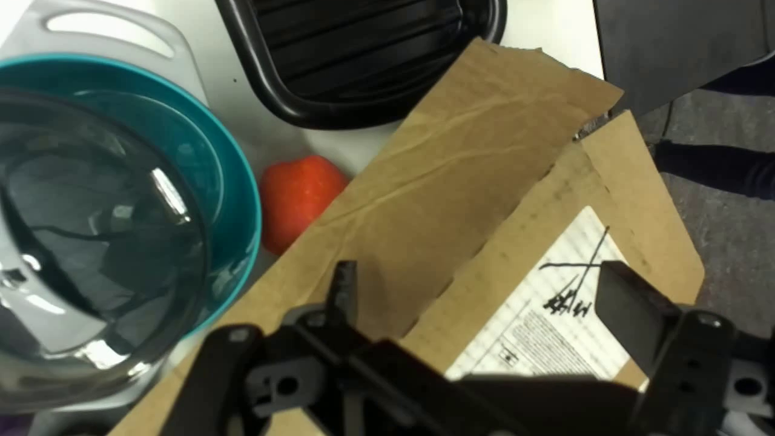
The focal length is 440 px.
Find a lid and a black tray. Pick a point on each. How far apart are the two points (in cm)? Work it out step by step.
Lid: at (103, 249), depth ≈ 15.2 cm
Black tray: at (346, 59), depth ≈ 25.4 cm
Offset across the image ≈ 12.5 cm
Depth offset = 25.4 - 15.2 = 10.2 cm
Distance = sqrt(offset across the image^2 + depth offset^2) = sqrt(12.5^2 + 10.2^2) = 16.1 cm
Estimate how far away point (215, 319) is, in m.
0.183
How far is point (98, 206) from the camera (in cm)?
15.1
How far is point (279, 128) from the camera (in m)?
0.251
